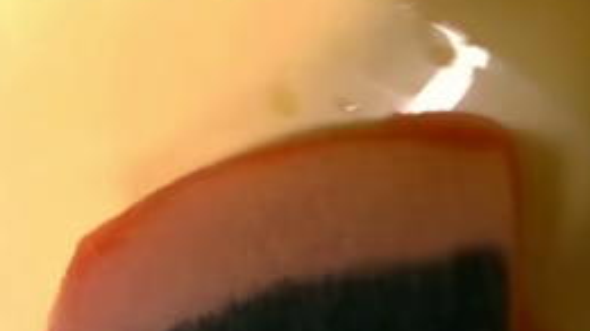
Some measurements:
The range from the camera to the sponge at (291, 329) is 8.6 cm.
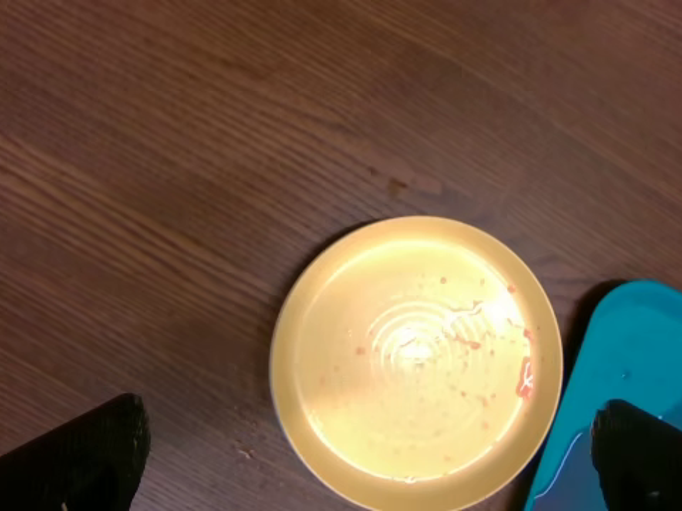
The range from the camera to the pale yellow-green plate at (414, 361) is 30.2 cm.
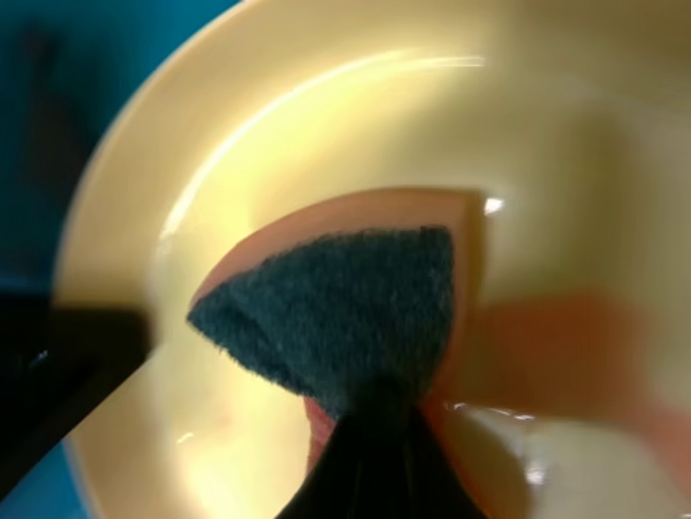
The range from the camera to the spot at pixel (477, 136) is 9.1 cm.
